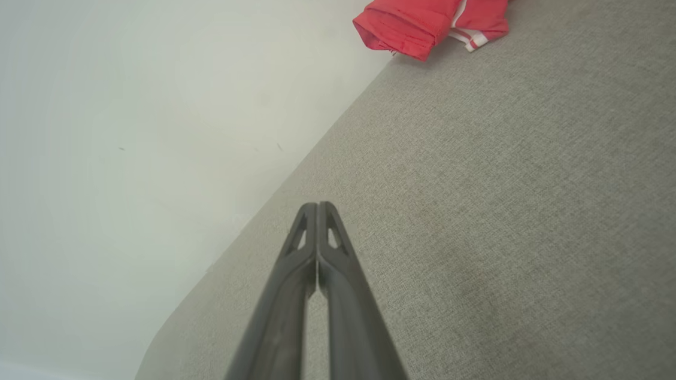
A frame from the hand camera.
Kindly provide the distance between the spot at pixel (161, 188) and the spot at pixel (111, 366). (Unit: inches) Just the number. 27.3
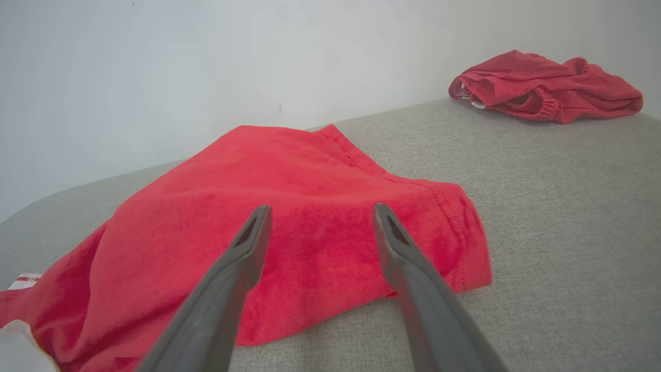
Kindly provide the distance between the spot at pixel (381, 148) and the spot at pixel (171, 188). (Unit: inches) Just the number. 8.4
